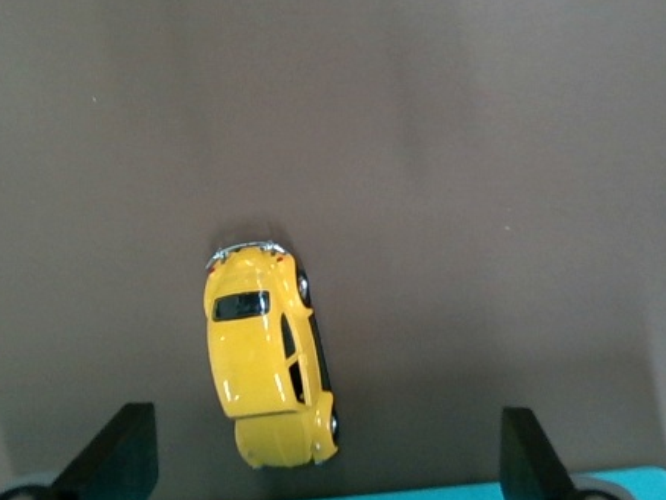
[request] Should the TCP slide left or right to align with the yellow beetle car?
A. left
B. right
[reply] A
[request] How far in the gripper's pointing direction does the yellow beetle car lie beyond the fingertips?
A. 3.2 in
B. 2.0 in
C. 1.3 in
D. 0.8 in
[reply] A
